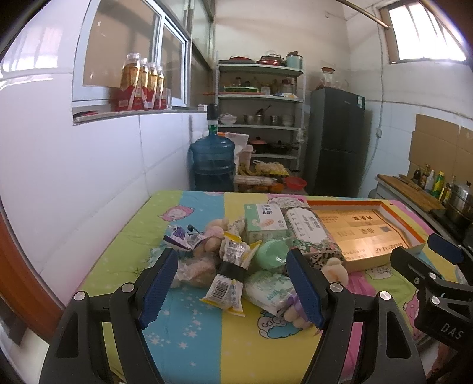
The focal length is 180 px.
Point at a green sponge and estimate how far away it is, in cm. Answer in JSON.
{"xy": [270, 254], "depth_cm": 24.8}
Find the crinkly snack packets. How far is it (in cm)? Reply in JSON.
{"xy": [229, 276], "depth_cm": 22.9}
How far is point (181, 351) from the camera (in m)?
0.160
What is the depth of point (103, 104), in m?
0.358
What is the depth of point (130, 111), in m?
0.403
